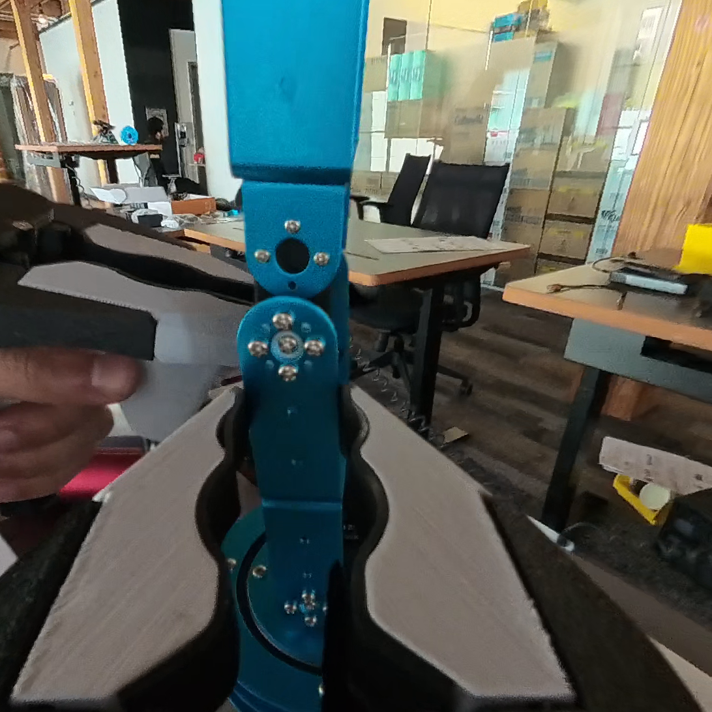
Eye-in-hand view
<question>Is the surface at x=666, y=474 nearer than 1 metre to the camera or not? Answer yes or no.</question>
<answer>No.</answer>
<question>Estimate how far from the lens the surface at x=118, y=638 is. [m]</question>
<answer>About 0.06 metres.</answer>
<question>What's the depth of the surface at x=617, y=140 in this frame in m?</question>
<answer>About 3.87 metres.</answer>
